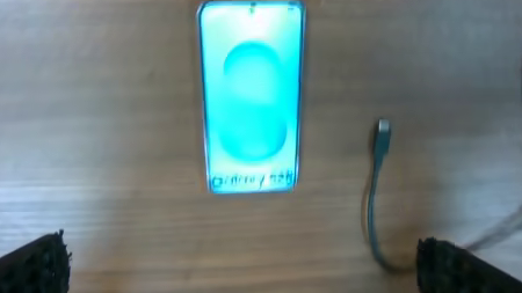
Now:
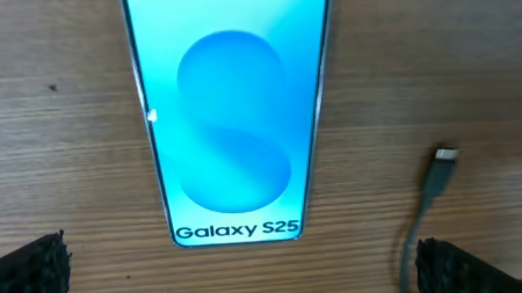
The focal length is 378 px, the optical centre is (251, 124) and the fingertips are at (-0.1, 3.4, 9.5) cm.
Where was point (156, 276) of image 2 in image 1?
[191, 227]
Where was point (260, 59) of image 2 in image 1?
[267, 59]
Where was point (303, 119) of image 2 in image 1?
[292, 96]
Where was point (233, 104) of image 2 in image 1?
[252, 85]
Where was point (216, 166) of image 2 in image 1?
[241, 127]
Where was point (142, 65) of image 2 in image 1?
[204, 59]
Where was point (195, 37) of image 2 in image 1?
[233, 45]
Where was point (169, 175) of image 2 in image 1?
[212, 129]
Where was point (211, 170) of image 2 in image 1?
[237, 130]
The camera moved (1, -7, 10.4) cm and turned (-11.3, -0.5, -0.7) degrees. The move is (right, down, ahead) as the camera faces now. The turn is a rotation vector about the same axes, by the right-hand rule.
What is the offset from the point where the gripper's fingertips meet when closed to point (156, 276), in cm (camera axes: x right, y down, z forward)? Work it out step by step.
In image 1: (191, 227)
Lens distortion: small
Corrected for the turn = (191, 227) rotated by (11.3, 0.5, 0.7) degrees = (196, 149)
Disparity in y = 149 - 276 = -127 px
Pixels from centre = 149 - 124 = 25 px
Depth = (focal length · move down - pixels from centre · move ahead) / disparity = (378 · (-7) - 25 · 10.4) / (-127) = (-2646 - 260) / (-127) = -2906 / (-127) = 22.9 cm
Right of the camera ≈ -5.9 cm
Down from the camera ≈ 9.3 cm
From the fingertips = (right, down, depth) - fingertips = (-5.9, 9.3, 22.9) - (-0.1, 3.4, 9.5) = (-5.8, 5.9, 13.4) cm
Between the fingers? no
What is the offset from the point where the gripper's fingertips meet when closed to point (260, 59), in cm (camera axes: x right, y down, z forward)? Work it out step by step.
In image 1: (267, 59)
Lens distortion: small
Corrected for the turn = (267, 59) rotated by (11.3, 0.5, 0.7) degrees = (273, -21)
Disparity in y = -21 - 59 = -80 px
Pixels from centre = -21 - 124 = -145 px
Depth = (focal length · move down - pixels from centre · move ahead) / disparity = (378 · (-7) - (-145) · 10.4) / (-80) = (-2646 - (-1508)) / (-80) = -1138 / (-80) = 14.2 cm
Right of the camera = (x - centre x) · depth / focal length = (260 - 251) · 14.2 / 378 = 0.3 cm
Down from the camera = (y - centre y) · depth / focal length = (59 - 124) · 14.2 / 378 = -2.4 cm
From the fingertips = (right, down, depth) - fingertips = (0.3, -2.4, 14.2) - (-0.1, 3.4, 9.5) = (0.4, -5.8, 4.7) cm
Between the fingers? no
